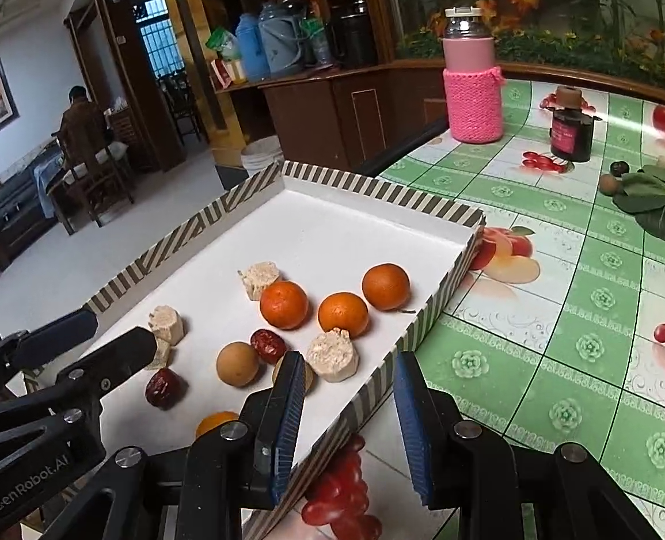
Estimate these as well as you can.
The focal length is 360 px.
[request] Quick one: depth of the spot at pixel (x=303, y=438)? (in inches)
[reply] About 6.9in from the camera.
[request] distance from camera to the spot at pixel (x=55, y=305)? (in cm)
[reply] It's roughly 184.8cm from the lens.
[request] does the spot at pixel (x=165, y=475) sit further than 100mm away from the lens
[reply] No.
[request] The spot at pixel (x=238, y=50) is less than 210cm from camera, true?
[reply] Yes.
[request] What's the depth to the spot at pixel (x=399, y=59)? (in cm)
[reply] That's 123.3cm.
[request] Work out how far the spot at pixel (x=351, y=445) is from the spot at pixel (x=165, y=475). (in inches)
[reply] I get 5.0in.
